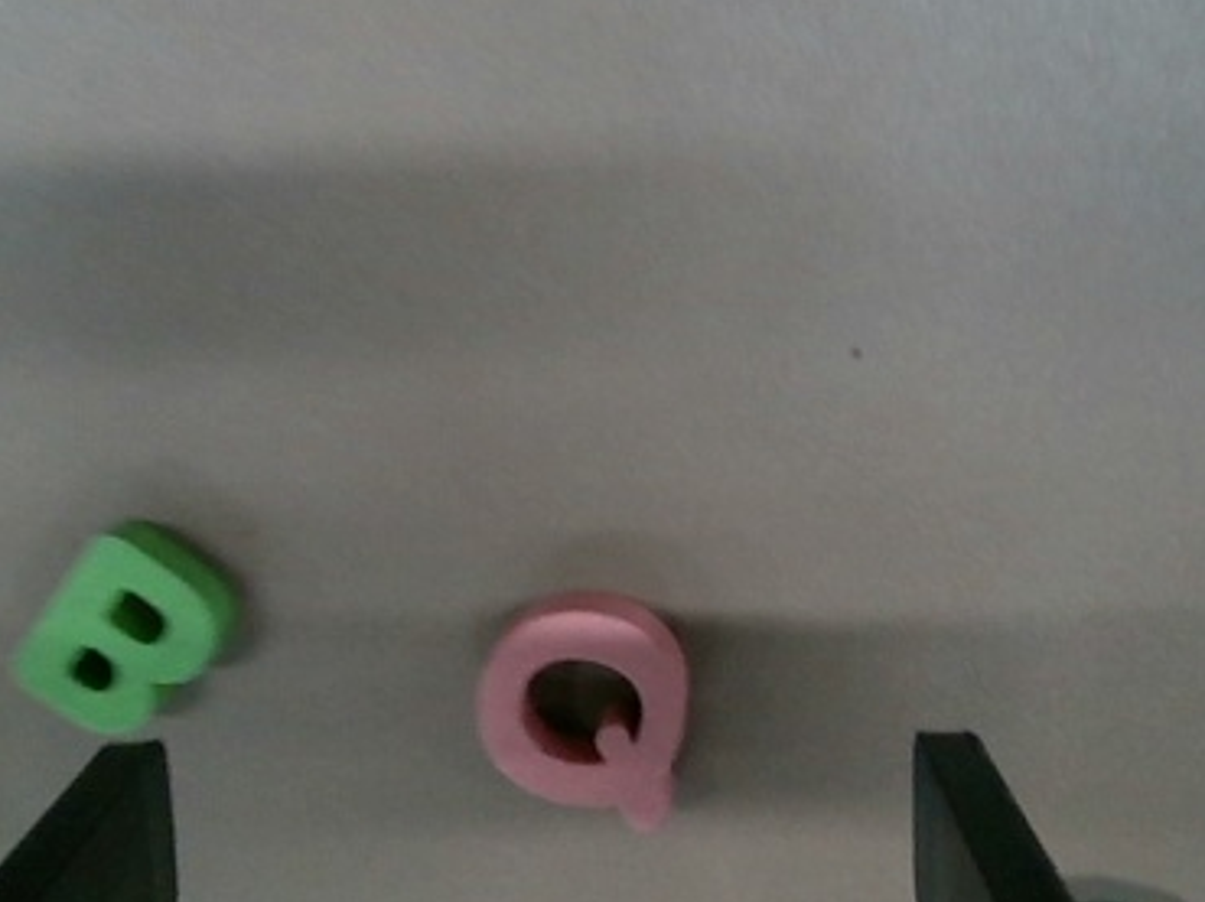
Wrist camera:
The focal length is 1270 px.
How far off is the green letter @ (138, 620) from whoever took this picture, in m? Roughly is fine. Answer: approximately 0.20 meters
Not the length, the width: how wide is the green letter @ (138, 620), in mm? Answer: approximately 25 millimeters
